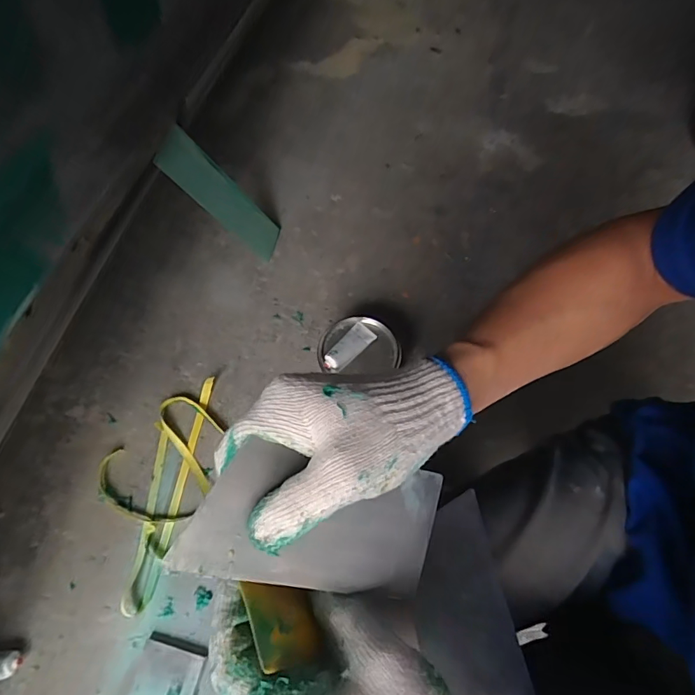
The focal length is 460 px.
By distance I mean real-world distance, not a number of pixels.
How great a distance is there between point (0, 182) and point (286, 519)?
561mm

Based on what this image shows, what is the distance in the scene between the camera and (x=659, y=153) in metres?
1.095

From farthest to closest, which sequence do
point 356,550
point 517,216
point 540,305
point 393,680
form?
point 517,216, point 540,305, point 356,550, point 393,680

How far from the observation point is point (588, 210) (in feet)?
3.530

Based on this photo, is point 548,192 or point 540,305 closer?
point 540,305

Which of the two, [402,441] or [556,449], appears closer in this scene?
[402,441]

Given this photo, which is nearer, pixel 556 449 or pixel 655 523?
pixel 655 523

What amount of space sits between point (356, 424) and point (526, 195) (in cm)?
104.7

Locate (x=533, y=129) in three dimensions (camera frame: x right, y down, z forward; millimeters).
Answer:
(460, -541, 1141)

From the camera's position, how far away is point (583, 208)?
1.075 metres

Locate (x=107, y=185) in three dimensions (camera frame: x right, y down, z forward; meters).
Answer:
(-0.363, -0.245, 0.696)

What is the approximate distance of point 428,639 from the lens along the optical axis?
320 millimetres

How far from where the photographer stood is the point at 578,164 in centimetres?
109.7

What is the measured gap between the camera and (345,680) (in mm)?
217

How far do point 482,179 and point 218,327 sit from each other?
72.2 cm

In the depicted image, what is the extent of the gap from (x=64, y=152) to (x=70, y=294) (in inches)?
7.79

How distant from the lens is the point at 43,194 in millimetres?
593

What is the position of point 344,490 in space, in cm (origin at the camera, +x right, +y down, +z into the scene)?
(-0.1, 6.6, 21.1)

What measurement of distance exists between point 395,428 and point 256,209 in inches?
34.33

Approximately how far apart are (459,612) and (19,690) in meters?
0.732

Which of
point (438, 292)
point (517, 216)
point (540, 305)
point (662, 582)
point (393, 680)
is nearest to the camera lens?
point (393, 680)

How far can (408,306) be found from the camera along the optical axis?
94.6cm

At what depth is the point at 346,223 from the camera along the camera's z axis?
105.9cm
